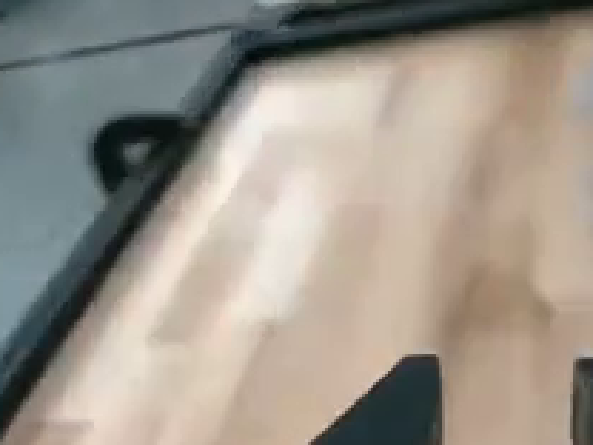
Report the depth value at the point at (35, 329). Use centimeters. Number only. 54.8
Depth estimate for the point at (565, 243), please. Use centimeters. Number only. 47.1
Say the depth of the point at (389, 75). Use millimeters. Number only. 694
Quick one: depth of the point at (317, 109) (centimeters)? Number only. 68.8
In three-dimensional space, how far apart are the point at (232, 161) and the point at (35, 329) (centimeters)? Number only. 18.9
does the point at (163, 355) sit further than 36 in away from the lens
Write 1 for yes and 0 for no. 0
